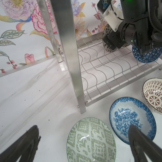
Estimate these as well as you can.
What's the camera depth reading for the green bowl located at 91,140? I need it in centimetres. 27.0
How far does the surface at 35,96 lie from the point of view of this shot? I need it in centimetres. 37.0
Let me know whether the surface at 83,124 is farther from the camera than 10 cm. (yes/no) yes
